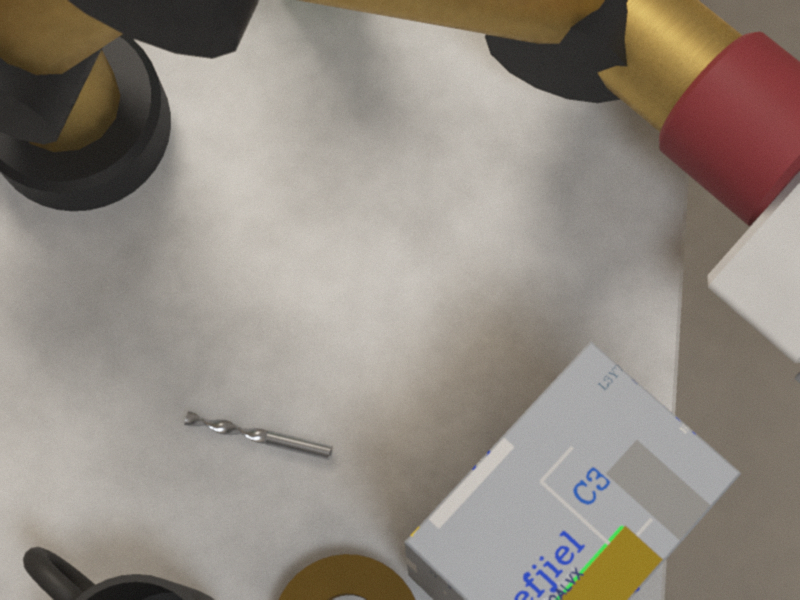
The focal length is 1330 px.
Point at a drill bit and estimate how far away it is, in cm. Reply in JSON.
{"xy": [264, 436], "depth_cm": 61.7}
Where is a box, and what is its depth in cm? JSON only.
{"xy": [572, 497], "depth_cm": 43.9}
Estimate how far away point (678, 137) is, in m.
0.552
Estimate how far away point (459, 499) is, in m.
0.440
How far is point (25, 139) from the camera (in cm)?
57.6
